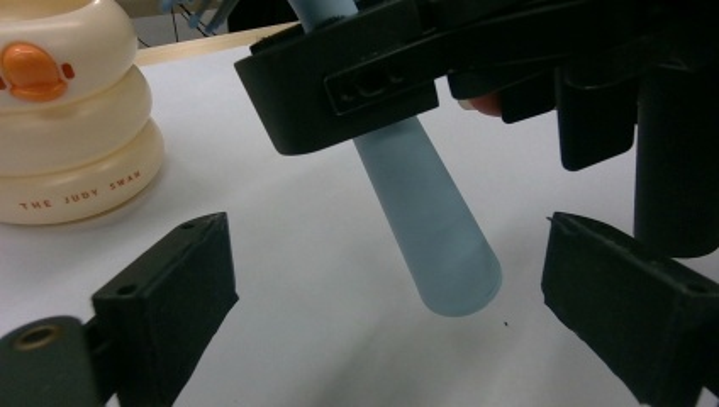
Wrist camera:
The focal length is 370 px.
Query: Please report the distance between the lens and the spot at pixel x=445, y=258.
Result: 11.0 centimetres.
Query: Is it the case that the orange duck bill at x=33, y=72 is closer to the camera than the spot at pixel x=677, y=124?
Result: No.
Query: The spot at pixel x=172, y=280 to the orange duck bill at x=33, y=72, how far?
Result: 12.9 centimetres.
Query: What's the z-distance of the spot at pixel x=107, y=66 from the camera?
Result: 17.1 centimetres.
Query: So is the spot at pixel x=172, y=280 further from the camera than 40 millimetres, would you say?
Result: Yes.
